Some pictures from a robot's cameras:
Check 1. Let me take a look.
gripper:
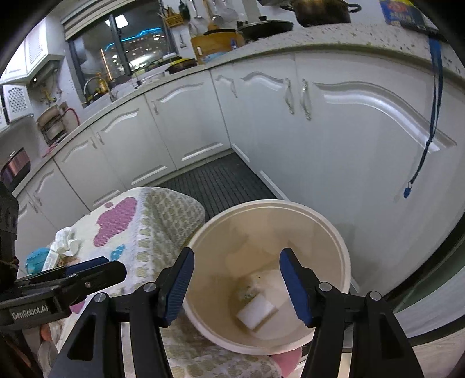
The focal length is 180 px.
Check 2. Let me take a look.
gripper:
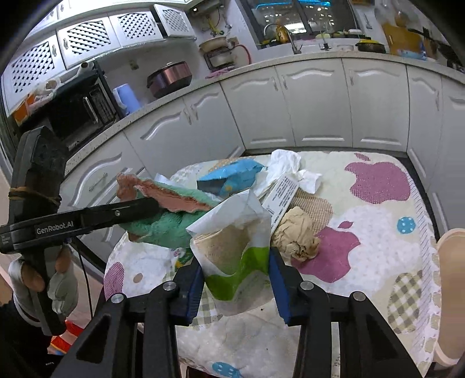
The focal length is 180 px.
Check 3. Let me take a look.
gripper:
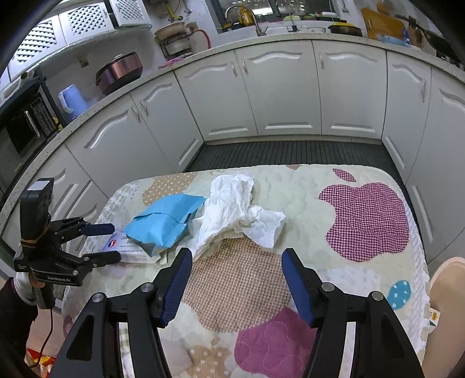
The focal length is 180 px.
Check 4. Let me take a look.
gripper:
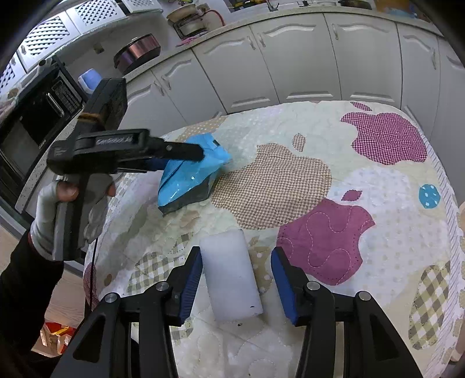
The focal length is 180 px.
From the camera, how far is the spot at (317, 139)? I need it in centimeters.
19.1
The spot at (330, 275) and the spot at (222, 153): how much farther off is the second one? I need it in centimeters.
8.1
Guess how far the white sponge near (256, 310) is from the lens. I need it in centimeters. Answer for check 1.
39.0
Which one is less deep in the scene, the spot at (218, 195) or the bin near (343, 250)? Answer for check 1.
bin near (343, 250)
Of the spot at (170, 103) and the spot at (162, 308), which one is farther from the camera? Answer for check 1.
spot at (170, 103)
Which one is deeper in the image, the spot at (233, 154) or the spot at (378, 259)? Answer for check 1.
spot at (233, 154)
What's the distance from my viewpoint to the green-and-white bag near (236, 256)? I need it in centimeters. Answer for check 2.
10.1
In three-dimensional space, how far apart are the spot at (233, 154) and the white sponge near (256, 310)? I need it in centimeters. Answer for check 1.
118.4
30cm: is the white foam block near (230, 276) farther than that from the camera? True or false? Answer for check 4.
false
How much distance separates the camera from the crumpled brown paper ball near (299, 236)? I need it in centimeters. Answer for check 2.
17.7
